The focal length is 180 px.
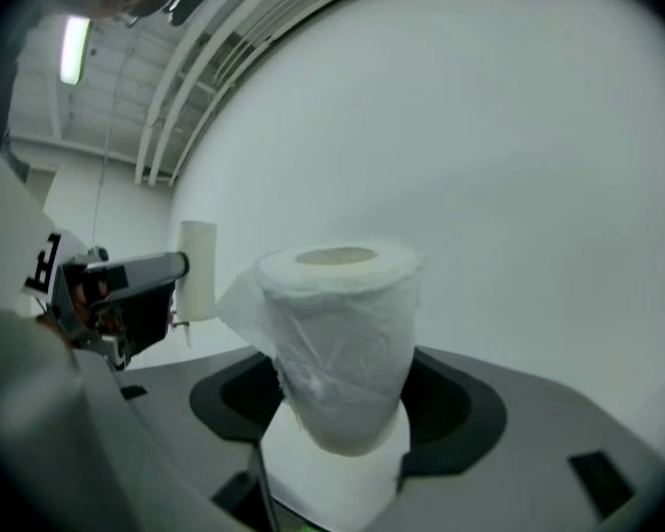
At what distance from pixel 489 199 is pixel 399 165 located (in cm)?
15.2

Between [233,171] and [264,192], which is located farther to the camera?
[233,171]

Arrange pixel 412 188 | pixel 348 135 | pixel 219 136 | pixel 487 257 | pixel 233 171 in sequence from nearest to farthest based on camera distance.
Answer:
pixel 487 257 < pixel 412 188 < pixel 348 135 < pixel 233 171 < pixel 219 136

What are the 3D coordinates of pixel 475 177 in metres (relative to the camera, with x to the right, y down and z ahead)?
(0.207, -0.128, 0.194)

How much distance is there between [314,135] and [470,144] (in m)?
0.345

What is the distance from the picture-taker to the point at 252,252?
471 millimetres

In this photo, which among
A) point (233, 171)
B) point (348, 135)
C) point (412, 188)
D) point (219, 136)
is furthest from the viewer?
point (219, 136)

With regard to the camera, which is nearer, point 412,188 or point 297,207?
point 412,188

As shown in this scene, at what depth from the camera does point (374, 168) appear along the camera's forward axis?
28.5cm

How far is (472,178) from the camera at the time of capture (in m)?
0.197

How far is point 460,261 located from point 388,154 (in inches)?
8.58

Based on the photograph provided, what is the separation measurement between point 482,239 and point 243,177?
694mm

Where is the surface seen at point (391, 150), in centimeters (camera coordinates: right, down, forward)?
(10.2, -20.5, 26.8)

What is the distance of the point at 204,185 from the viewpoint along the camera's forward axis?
33.17 inches

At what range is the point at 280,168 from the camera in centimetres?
43.5

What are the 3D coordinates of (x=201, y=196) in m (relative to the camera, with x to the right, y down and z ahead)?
(-0.764, -0.393, 0.856)

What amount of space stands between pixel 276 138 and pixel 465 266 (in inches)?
23.65

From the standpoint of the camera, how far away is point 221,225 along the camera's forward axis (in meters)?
0.623

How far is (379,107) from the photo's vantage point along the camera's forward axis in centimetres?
28.3

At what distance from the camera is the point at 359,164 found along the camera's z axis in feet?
0.992

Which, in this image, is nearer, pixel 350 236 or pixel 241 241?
pixel 350 236

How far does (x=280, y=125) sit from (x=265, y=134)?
82mm

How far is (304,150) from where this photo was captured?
1.281ft
